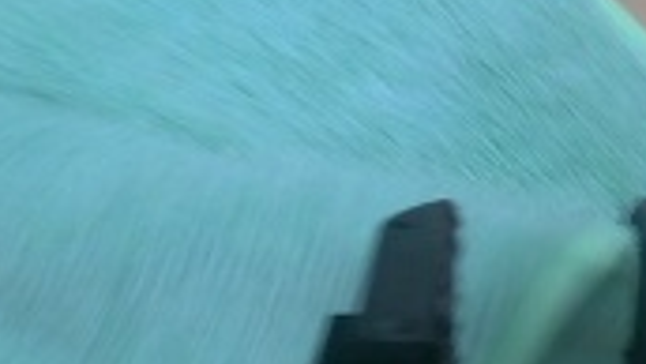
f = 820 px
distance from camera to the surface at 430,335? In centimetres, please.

~8.1 cm

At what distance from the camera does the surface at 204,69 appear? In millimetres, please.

~224 mm

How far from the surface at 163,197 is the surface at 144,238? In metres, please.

~0.011 m

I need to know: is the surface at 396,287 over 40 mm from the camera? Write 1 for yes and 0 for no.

1

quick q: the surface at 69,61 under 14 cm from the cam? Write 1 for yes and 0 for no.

0

